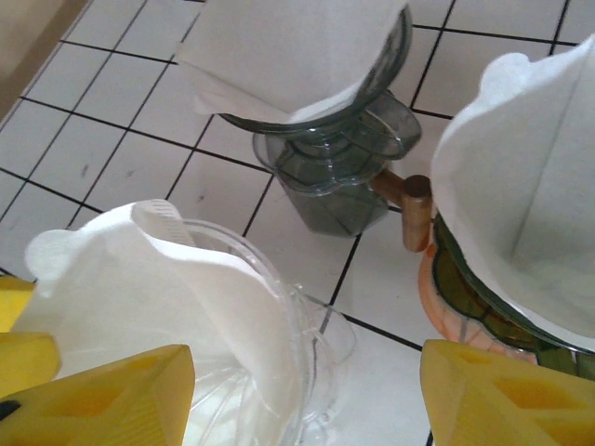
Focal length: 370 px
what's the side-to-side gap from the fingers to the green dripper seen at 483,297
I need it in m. 0.061 m to the right.
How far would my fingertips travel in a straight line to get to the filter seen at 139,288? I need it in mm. 84 mm.
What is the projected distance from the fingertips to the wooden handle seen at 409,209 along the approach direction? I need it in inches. 5.5 in.
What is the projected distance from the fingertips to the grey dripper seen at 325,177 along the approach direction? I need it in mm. 152 mm.
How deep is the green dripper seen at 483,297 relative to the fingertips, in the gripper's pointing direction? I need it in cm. 3.2 cm.
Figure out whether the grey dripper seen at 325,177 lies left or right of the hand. Right.
